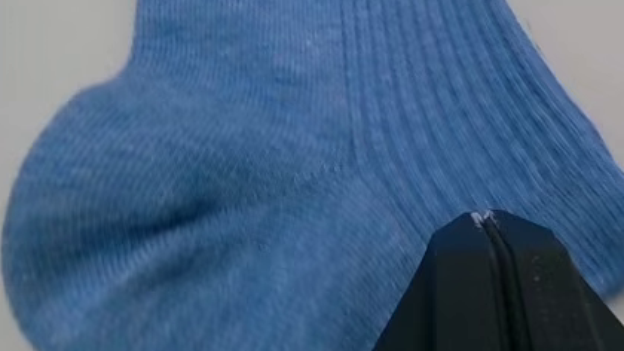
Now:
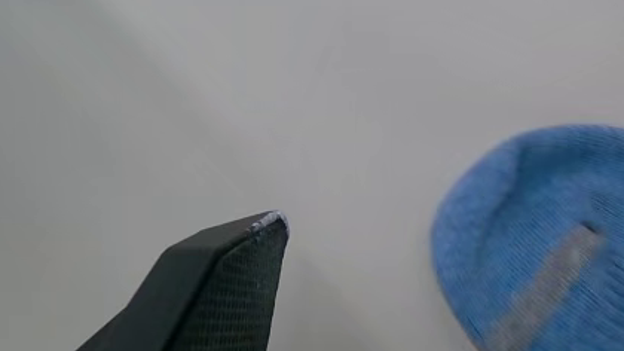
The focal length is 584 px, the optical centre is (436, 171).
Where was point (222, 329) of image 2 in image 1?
on the gripper
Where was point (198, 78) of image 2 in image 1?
out of view
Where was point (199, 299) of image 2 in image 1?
on the gripper
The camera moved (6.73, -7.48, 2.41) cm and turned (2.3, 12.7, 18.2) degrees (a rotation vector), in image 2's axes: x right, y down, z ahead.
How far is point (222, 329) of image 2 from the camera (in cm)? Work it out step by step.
In image 1: it moves with the camera, so can't triangulate
Depth by eye ≈ 7.2 cm
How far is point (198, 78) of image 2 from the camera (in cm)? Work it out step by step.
In image 1: out of view, so can't triangulate
Depth by eye ≈ 15.9 cm
